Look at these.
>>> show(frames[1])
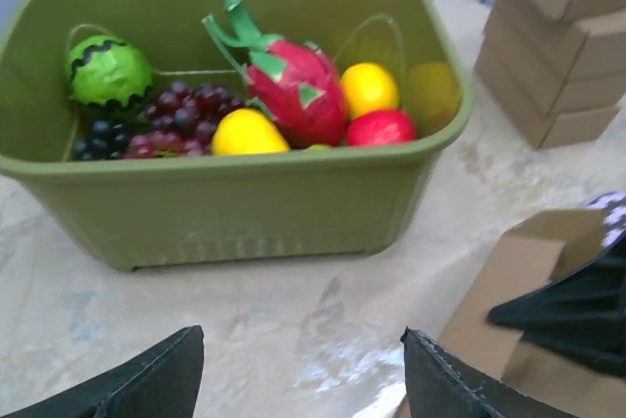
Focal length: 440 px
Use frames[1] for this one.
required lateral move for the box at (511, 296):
right
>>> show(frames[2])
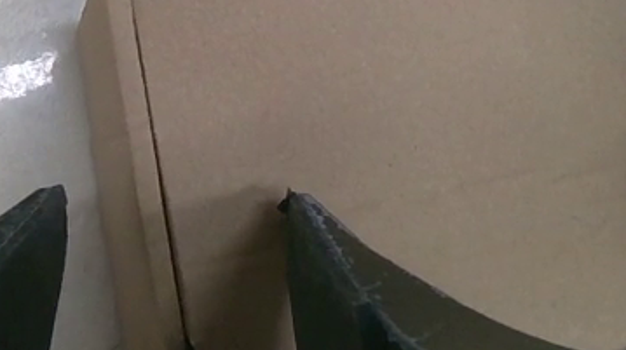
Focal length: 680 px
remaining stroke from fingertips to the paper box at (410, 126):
22 mm
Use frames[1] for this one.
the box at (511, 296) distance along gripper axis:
110 mm
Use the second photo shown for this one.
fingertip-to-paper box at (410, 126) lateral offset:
56 mm to the right
